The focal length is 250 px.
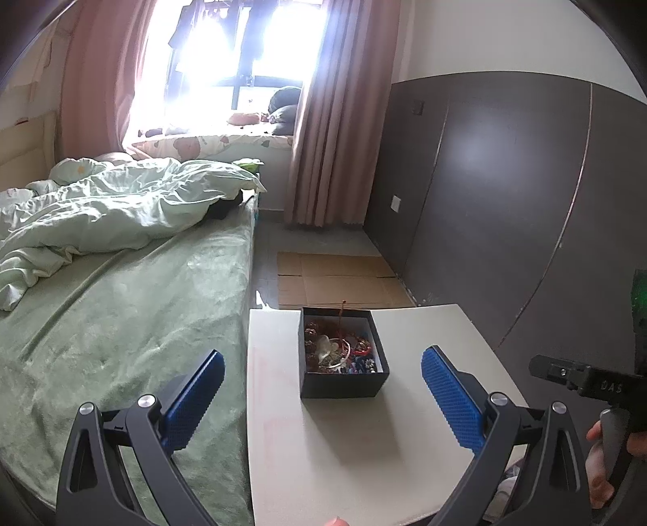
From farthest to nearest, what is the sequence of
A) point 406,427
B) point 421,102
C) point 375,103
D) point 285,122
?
point 285,122
point 375,103
point 421,102
point 406,427

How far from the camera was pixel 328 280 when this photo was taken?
1329 mm

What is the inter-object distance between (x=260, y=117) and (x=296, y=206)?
3.626 ft

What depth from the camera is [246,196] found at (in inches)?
36.34

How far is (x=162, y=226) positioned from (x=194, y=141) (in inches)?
49.41

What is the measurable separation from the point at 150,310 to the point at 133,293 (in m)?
0.073

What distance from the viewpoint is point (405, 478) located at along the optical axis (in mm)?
210

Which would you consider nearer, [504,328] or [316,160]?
[504,328]

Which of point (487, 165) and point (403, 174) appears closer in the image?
point (487, 165)

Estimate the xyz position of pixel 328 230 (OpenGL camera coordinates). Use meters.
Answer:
(0.035, 0.352, -1.867)

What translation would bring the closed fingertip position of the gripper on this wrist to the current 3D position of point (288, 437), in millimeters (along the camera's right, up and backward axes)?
(-41, -153, -115)

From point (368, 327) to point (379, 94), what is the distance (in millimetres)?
1675

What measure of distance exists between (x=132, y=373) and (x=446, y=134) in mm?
1363

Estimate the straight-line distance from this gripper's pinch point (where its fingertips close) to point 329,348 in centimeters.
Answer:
21.1

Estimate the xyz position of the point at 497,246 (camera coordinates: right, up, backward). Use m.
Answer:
(0.628, 0.111, -0.735)

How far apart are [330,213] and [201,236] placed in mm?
1260

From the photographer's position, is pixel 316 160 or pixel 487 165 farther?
pixel 316 160

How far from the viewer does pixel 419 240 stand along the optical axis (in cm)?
123.7

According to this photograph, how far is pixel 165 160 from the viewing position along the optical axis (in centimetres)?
98.0

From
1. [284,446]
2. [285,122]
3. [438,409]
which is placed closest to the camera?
[284,446]

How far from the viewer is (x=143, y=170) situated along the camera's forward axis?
2.796 feet

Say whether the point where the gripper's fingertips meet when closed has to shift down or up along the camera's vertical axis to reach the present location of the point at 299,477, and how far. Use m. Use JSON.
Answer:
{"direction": "down", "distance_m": 0.183}

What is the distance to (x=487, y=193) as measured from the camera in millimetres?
757

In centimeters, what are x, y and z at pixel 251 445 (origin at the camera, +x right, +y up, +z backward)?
(-8.2, -19.1, -22.7)

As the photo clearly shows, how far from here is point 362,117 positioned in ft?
4.624

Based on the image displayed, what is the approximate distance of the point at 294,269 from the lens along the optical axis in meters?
1.374

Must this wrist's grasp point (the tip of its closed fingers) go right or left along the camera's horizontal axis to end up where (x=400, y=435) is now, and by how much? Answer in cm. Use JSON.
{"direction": "right", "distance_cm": 9.9}
